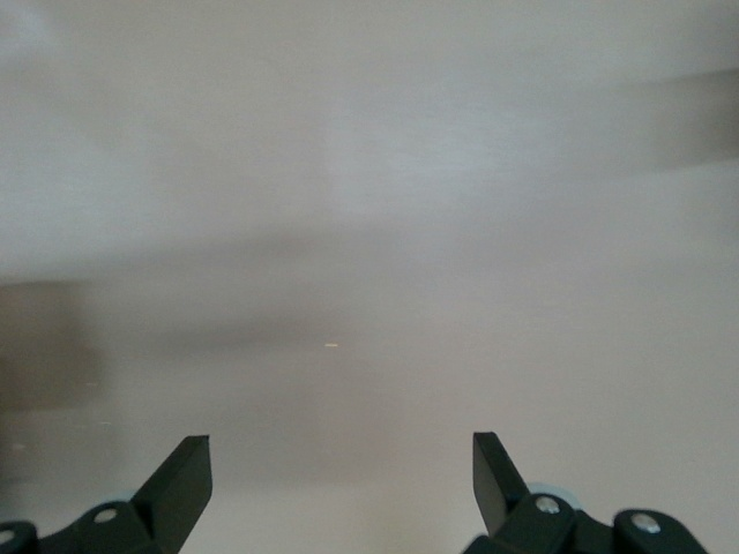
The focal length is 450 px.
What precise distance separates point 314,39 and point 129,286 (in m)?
0.37

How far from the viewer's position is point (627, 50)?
1.658ft

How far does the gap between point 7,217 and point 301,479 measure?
49.2 centimetres

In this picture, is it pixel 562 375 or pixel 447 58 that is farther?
pixel 562 375

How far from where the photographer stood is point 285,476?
0.60 metres

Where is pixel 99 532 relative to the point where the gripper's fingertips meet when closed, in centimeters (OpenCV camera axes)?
(-4.9, -0.4, -6.7)

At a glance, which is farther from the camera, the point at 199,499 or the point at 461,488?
the point at 461,488

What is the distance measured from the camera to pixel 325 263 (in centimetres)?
54.9

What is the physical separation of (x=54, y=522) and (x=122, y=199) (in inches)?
18.18

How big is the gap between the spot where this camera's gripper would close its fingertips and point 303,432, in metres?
0.46

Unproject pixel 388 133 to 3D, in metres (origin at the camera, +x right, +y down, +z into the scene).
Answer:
(0.019, -0.170, 0.521)

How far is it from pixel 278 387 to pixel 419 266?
240 mm

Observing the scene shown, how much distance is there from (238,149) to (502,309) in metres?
0.38

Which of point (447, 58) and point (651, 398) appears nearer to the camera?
point (447, 58)

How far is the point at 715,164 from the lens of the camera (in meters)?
0.53

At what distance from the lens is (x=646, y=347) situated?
57.2cm

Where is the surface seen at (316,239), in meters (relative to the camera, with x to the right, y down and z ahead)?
(-0.067, -0.048, 0.544)

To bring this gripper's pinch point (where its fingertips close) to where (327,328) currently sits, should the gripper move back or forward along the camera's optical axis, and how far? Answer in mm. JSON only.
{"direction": "forward", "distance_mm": 401}

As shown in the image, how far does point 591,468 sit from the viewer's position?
603 mm

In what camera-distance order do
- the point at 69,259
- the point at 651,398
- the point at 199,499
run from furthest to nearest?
the point at 651,398 → the point at 69,259 → the point at 199,499

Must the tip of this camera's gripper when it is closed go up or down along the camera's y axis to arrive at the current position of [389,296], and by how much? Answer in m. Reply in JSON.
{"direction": "up", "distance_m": 0.038}

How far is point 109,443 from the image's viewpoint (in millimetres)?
593

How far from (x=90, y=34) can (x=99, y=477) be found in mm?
558

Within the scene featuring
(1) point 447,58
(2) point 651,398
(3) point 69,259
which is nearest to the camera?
(1) point 447,58

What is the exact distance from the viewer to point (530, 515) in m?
0.10

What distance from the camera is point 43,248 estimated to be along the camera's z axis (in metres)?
0.54

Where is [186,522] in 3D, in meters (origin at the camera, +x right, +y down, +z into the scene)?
(-0.054, 0.070, 0.127)
